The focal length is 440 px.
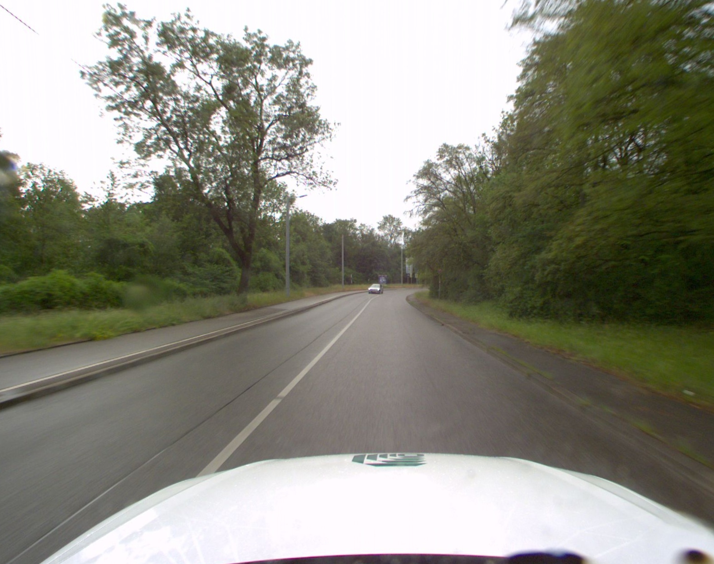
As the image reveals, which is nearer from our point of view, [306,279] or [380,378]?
[380,378]

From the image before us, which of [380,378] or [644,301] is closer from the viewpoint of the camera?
[380,378]

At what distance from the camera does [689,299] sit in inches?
568

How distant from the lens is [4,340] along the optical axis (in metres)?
10.4

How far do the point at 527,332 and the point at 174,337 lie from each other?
1012 cm

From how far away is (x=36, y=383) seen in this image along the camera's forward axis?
7122 millimetres

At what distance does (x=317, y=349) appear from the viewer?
36.9 feet

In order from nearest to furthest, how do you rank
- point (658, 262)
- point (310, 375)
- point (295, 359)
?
point (310, 375) → point (295, 359) → point (658, 262)

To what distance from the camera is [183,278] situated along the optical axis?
1329 inches

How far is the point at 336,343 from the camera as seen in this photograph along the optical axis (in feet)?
40.9

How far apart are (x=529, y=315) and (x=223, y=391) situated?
13.1 m

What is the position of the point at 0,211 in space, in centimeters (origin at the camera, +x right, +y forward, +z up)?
(-2883, 3764, 563)

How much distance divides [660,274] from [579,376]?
11264 mm

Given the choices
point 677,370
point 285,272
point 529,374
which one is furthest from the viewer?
point 285,272

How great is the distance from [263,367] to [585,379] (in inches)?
227

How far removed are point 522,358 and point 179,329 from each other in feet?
38.5

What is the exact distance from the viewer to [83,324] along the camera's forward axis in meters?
13.3

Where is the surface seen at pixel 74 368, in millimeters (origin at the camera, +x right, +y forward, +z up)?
(-5130, 8340, -1565)

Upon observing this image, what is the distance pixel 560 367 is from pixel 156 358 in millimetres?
8309

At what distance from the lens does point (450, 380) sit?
7.22 metres

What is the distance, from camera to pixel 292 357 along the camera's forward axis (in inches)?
386

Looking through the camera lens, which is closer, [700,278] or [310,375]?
[310,375]

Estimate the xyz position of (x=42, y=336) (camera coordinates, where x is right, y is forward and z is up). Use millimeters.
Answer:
(-7780, 11414, -1344)
